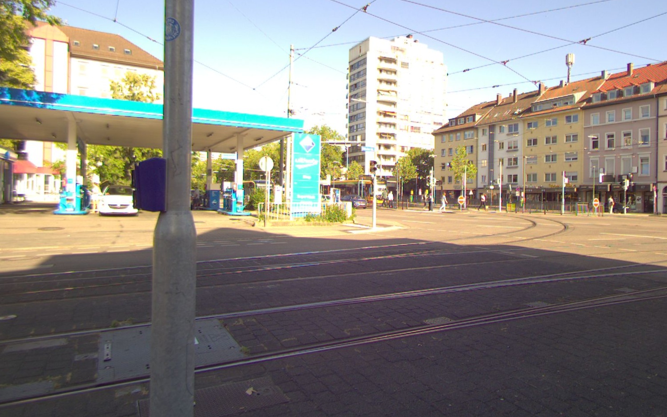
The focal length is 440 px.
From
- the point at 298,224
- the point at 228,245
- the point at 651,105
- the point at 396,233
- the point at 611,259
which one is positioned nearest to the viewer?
the point at 611,259

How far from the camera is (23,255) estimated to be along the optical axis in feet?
32.5

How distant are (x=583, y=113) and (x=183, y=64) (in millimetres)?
70203

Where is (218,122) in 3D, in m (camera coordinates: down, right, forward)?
(-4.32, -5.95, 23.08)

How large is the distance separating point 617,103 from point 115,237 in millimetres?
63191

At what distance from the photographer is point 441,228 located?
681 inches

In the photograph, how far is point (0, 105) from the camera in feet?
65.6

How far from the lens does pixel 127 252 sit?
9975 mm

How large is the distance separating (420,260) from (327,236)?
5.94m

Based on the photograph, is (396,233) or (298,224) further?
(298,224)

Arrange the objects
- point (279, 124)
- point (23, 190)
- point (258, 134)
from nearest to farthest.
point (279, 124), point (258, 134), point (23, 190)

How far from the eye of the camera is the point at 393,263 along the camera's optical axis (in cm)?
843

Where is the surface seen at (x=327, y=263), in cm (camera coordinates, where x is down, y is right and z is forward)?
(99, -10, 827)

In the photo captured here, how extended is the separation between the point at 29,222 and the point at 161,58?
1836 cm

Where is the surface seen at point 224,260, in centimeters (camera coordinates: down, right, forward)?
(95, -208, 859)

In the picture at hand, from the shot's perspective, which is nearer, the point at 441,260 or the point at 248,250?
the point at 441,260

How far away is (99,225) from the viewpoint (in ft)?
53.8

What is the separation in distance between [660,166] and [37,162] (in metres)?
73.0

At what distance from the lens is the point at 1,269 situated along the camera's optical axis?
765 centimetres

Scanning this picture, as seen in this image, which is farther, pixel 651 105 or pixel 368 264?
pixel 651 105

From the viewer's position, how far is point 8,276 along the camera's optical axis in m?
7.02

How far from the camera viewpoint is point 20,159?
1862 inches

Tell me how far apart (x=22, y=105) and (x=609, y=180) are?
62008 mm
